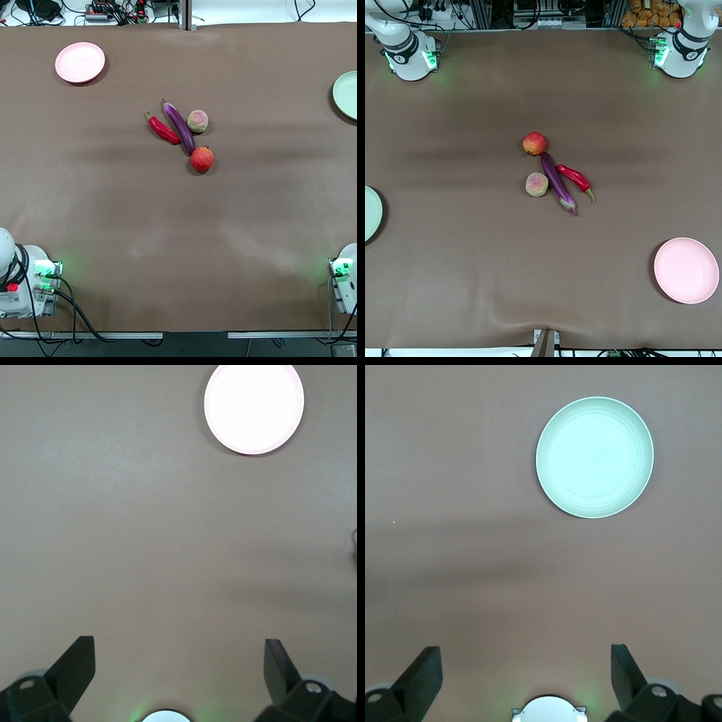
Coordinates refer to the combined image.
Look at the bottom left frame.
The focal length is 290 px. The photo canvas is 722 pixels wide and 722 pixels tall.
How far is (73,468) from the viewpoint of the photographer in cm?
64.7

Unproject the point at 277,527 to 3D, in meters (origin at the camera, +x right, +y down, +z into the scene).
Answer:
(0.219, -0.035, 0.622)

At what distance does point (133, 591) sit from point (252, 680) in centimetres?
35.8

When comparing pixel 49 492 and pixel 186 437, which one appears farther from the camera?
pixel 49 492

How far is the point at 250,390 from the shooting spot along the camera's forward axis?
57.7 cm

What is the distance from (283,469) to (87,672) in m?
0.575

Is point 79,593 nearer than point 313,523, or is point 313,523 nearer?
point 313,523

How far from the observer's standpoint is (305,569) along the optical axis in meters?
0.630

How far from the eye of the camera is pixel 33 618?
2.327 feet

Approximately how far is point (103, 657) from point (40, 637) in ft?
0.526

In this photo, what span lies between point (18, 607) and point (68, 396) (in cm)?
49.5

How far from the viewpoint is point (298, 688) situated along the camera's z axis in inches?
4.04

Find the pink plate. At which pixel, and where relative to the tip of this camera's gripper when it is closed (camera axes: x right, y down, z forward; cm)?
[254, 406], offset (15.5, -34.3, 41.7)

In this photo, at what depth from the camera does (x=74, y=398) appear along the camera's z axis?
0.625 metres

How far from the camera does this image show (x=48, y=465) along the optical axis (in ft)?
2.137

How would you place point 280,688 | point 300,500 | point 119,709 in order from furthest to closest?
point 119,709, point 300,500, point 280,688

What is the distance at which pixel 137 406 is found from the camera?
61.5cm

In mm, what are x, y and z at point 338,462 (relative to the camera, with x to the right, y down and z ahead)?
(340, -174, 590)
